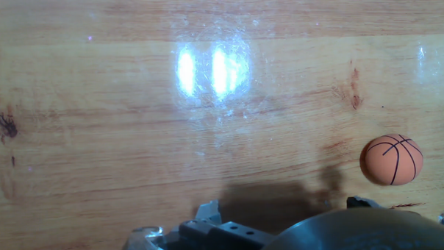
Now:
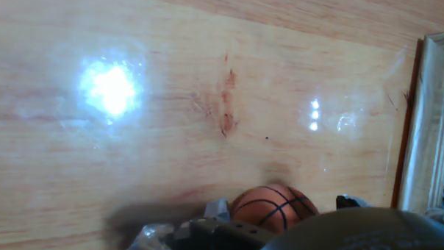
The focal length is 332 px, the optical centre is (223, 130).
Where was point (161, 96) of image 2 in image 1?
[315, 92]
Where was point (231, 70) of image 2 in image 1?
[355, 69]
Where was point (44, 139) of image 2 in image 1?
[261, 122]
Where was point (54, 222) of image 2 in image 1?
[271, 162]
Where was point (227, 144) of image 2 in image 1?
[357, 113]
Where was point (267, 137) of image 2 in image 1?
[382, 106]
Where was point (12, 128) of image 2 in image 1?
[246, 119]
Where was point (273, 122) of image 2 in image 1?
[385, 96]
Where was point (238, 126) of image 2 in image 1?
[363, 102]
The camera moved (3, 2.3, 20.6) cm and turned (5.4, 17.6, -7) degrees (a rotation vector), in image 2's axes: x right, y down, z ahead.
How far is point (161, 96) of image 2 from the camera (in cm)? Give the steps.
In image 1: (315, 92)
Lens distortion: small
With the camera's turn undone = (315, 92) rotated by (-5.4, -17.6, 7) degrees = (213, 129)
Disparity in x = 213 - 161 = 52 px
Pixels from centre = 213 - 223 = -10 px
Depth = (focal length * move right - pixels from centre * move ahead) / disparity = (332 * 3 - (-10) * 20.6) / 52 = (996 - (-206)) / 52 = 1202 / 52 = 23.1 cm
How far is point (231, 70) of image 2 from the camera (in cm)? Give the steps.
In image 1: (355, 69)
Lens distortion: small
With the camera's turn undone = (355, 69) rotated by (-5.4, -17.6, 7) degrees = (250, 113)
Disparity in y = 113 - 70 = 43 px
Pixels from centre = 113 - 130 = -17 px
Depth = (focal length * move down - pixels from centre * move ahead) / disparity = (332 * 2.3 - (-17) * 20.6) / 43 = (763.6 - (-350.2)) / 43 = 1113.8 / 43 = 25.9 cm
